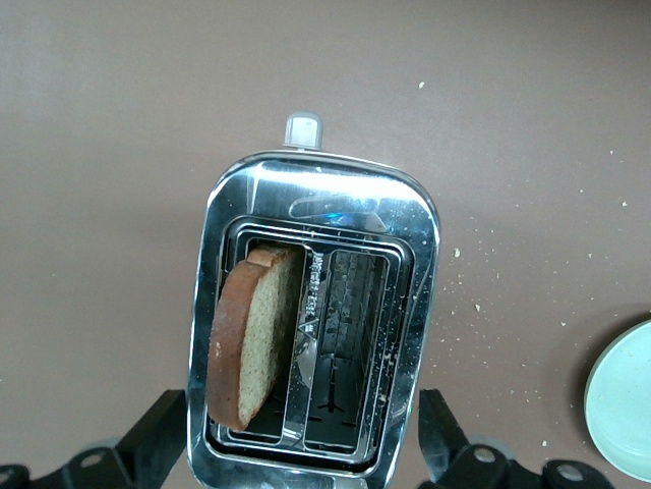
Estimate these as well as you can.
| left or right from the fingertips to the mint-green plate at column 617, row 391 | Right |
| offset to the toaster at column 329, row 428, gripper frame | Right: 1.0 centimeters, then down: 7.8 centimeters, then forward: 11.5 centimeters |
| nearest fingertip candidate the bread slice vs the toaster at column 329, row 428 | The bread slice |
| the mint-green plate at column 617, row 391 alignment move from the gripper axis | Right: 33.5 centimeters, then down: 12.2 centimeters |
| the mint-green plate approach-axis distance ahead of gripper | 26.7 centimeters |
